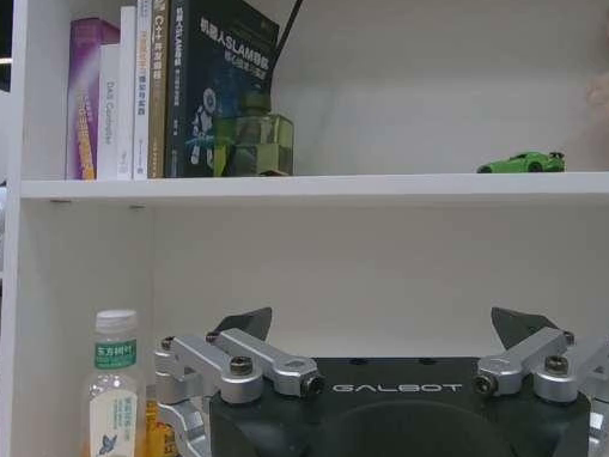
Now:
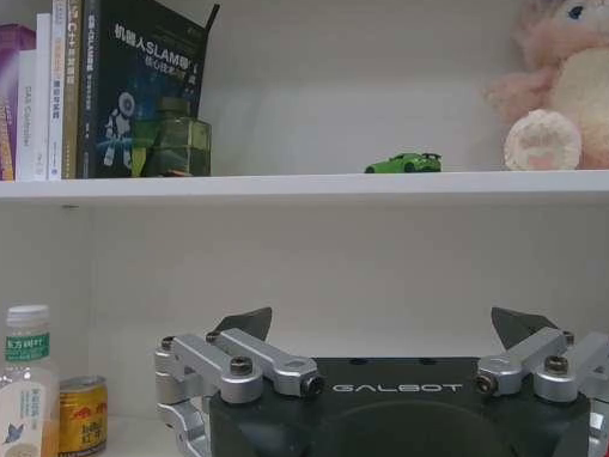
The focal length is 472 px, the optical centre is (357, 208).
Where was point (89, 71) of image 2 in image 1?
[176, 65]
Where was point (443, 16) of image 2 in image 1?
[528, 11]
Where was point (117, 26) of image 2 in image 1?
[203, 20]
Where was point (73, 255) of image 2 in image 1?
[139, 257]
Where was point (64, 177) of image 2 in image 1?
[149, 177]
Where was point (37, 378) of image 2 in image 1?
[128, 387]
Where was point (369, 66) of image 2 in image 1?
[450, 63]
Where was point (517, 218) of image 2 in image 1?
[607, 220]
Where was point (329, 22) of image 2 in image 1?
[407, 17]
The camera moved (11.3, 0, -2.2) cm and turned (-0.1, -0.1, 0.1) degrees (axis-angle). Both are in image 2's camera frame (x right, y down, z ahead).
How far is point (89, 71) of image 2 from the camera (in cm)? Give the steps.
Same point in image 1: (176, 65)
Lens distortion: small
Corrected for the turn = (176, 65) rotated by (0.1, 0.1, -0.1) degrees = (177, 65)
Disparity in x = 177 - 89 = 88 px
Pixels from centre = 177 - 357 = -180 px
Depth = (focal length · move right - pixels from centre · move ahead) / disparity = (472 · 11.3 - (-180) · (-2.2)) / 88 = (5333.6 - 396) / 88 = 4937.6 / 88 = 56.1 cm
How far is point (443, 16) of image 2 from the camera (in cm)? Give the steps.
Same point in image 1: (528, 11)
Lens distortion: small
Corrected for the turn = (528, 11) rotated by (0.1, 0.1, -0.1) degrees = (529, 10)
Disparity in x = 529 - 443 = 86 px
Pixels from centre = 529 - 357 = 172 px
Depth = (focal length · move right - pixels from centre · move ahead) / disparity = (472 · 11.3 - 172 · (-2.2)) / 86 = (5333.6 - (-378.4)) / 86 = 5712 / 86 = 66.4 cm
